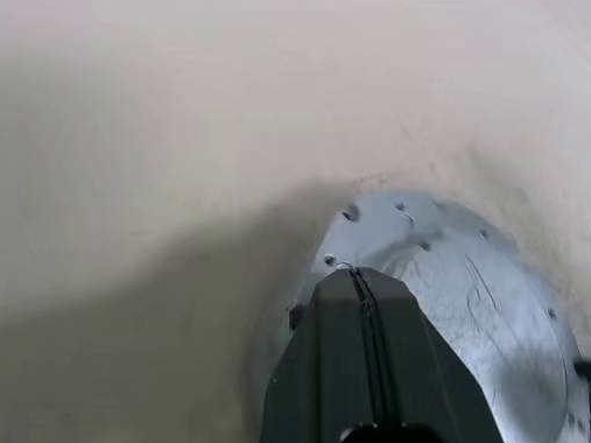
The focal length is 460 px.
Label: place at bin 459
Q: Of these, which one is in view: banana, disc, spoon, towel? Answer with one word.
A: Disc
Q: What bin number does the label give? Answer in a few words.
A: Bin 459
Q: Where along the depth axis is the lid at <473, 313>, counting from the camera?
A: The lid at <473, 313> is at a depth of 11.8 cm.
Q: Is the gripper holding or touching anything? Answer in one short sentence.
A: The gripper's tip is over the edge of a round metal disc, but it's unclear whether it is touching it.
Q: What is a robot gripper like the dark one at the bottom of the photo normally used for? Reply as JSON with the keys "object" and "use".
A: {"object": "gripper", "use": "grasping and moving things"}
